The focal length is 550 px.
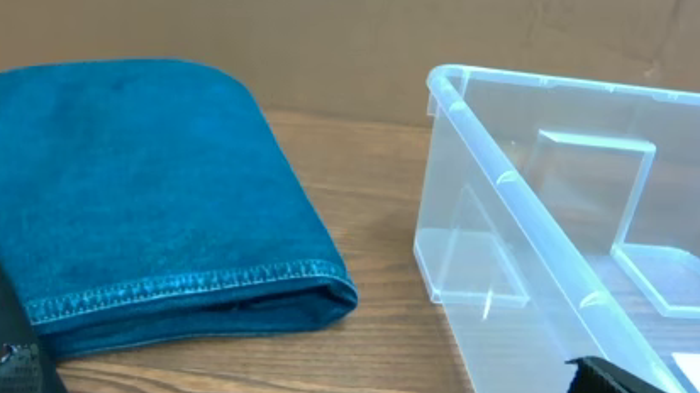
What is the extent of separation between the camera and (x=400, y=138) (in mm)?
597

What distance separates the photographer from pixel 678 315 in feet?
1.344

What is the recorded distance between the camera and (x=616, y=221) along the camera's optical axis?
45.0cm

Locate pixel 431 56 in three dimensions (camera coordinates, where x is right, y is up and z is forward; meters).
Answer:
(0.087, 0.151, 0.601)

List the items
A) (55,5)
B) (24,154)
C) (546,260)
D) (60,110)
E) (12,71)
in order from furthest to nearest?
(55,5)
(12,71)
(60,110)
(24,154)
(546,260)

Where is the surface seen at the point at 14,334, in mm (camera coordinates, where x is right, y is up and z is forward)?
(-140, -58, 218)

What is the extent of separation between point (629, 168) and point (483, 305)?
0.206m

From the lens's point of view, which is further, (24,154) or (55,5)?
(55,5)

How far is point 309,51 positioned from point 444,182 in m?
0.303

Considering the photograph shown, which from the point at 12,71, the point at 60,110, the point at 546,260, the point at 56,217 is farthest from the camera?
the point at 12,71

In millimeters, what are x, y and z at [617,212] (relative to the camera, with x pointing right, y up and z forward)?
(207, -12, 446)

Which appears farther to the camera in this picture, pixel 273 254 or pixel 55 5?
pixel 55 5

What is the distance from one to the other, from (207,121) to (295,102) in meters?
0.216

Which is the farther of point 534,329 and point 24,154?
point 24,154

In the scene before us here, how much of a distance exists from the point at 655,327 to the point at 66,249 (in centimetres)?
37.9

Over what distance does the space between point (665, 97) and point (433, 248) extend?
204 millimetres

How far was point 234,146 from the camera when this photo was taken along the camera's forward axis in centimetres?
39.2

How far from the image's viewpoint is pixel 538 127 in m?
0.407

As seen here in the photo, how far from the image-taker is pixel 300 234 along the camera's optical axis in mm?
331

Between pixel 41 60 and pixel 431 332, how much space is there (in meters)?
0.502

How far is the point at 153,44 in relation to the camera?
1.875 feet

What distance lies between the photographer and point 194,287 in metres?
0.289

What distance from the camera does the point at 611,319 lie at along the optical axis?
0.594 ft
